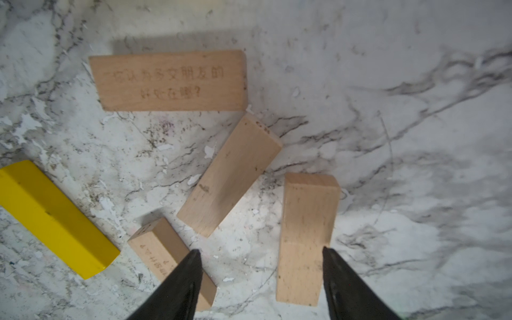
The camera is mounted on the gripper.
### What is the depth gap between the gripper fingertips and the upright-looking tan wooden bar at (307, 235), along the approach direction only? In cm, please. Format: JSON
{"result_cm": 1.4}

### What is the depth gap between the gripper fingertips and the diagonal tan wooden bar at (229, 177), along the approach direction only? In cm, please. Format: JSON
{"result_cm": 2.2}

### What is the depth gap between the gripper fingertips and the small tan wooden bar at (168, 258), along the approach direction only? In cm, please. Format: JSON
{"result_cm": 2.1}

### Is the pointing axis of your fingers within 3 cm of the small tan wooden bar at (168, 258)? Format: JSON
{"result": false}

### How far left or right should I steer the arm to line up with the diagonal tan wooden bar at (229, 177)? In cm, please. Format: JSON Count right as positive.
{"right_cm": -1.6}

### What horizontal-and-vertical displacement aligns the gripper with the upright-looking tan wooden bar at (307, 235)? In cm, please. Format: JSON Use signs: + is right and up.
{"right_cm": 2.9, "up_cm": 0.2}

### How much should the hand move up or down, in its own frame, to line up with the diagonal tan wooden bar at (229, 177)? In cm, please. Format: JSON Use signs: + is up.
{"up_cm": 3.5}

